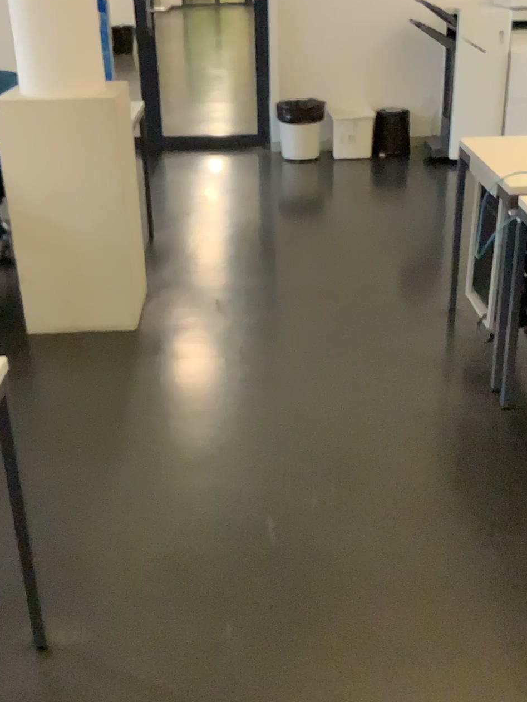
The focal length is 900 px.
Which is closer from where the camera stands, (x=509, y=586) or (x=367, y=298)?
(x=509, y=586)

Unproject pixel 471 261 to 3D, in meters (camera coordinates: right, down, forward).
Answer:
(0.81, -0.35, 3.48)

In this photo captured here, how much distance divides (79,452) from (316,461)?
757 millimetres

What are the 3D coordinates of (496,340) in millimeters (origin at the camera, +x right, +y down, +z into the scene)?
(783, -37, 3017)

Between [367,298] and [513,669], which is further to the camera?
[367,298]

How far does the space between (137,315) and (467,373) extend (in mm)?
1426

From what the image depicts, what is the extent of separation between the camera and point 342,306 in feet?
13.0

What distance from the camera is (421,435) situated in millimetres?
2895

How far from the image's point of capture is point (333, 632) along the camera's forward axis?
2.08 meters

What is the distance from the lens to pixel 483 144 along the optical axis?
339 centimetres

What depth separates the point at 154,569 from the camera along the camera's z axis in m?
2.31

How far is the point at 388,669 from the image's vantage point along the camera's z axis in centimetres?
196

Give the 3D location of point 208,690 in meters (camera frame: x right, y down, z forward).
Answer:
(-0.12, 0.73, 1.93)

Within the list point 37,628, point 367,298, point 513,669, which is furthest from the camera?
point 367,298

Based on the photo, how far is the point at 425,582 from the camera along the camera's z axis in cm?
223

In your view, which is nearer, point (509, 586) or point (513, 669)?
point (513, 669)

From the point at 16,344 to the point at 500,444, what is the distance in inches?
77.5

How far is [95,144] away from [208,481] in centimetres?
152

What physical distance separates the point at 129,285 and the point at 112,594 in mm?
1751

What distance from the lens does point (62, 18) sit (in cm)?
335

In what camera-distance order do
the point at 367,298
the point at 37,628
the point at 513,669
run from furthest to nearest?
the point at 367,298, the point at 37,628, the point at 513,669

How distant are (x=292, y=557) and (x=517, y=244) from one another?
4.03 feet

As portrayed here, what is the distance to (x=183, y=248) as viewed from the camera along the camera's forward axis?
476 centimetres
